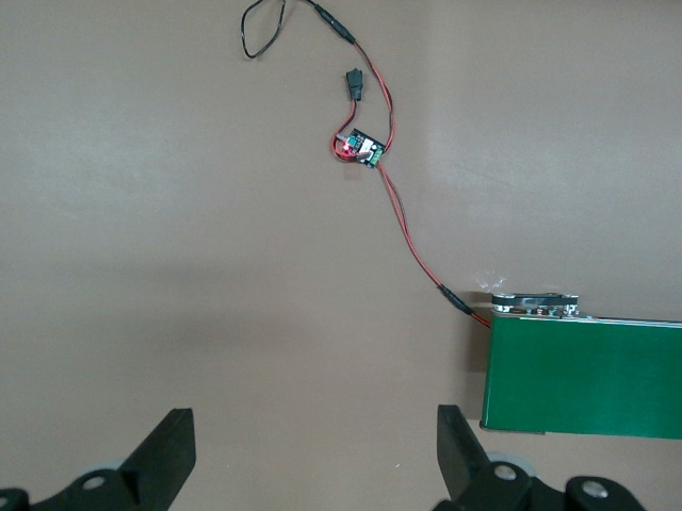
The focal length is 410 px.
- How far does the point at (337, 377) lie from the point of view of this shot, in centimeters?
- Roughly 59.7 centimeters from the viewpoint.
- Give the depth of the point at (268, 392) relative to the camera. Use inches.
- 23.6 inches from the camera.
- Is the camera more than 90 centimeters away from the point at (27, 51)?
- no
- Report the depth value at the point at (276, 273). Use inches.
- Looks like 22.8 inches.
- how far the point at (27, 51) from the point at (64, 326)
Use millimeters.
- It comes to 376 millimeters.
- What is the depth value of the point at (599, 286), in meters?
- Estimated at 0.580 meters.
